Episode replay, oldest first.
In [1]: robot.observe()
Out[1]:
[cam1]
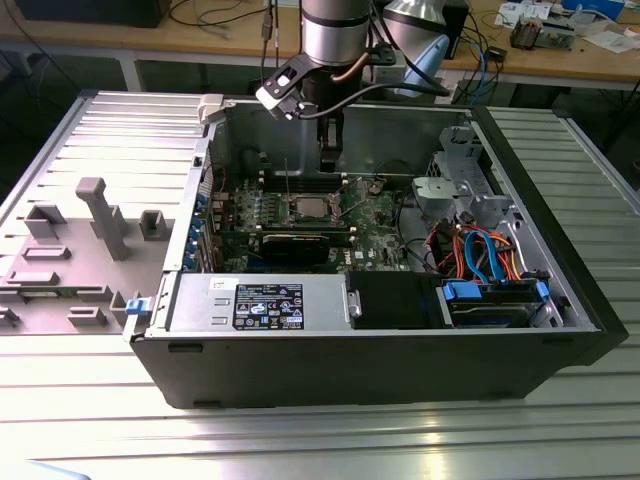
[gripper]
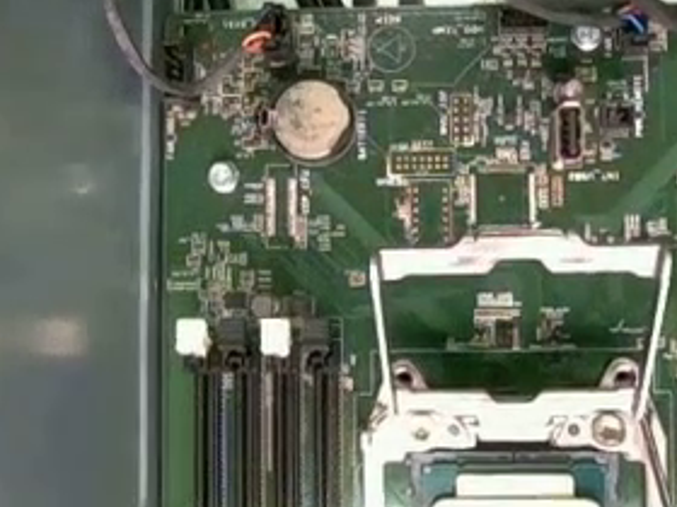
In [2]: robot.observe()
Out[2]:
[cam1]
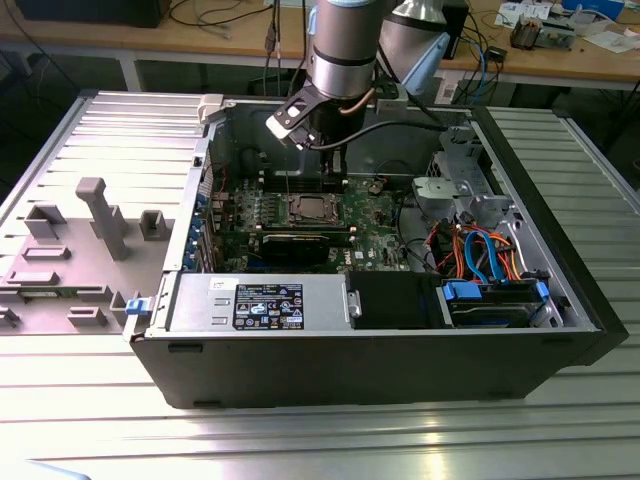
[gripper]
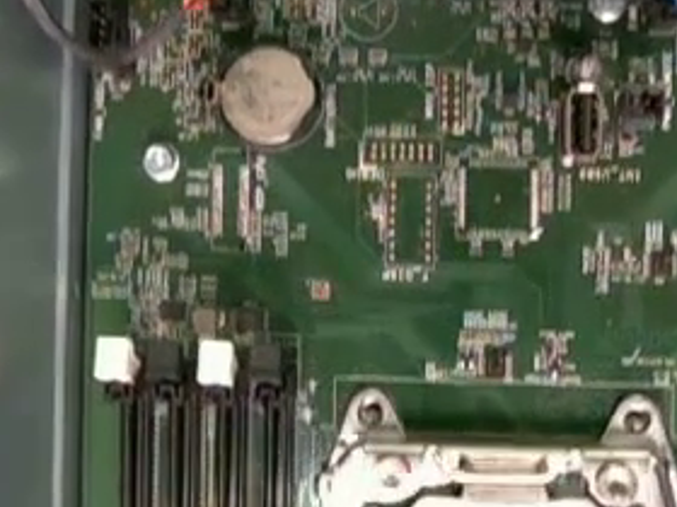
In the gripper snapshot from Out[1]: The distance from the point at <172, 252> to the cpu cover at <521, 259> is 9.0 centimetres.
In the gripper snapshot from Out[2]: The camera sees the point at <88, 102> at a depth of 21.3 centimetres.
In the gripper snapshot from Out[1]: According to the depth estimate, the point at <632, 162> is 23.7 centimetres from the camera.
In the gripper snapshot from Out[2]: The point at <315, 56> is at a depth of 20.4 centimetres.
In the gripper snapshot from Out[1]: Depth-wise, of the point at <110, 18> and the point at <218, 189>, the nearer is the point at <110, 18>.
